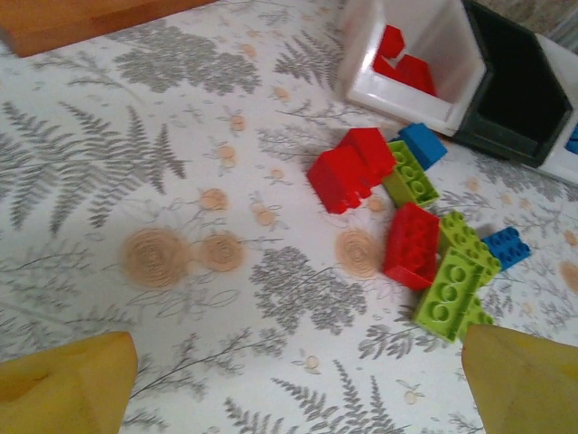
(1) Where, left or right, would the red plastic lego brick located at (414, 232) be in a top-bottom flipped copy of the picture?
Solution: Right
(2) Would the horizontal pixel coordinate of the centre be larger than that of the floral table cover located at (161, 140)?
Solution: Yes
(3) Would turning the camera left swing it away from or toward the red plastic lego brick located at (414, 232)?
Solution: Away from
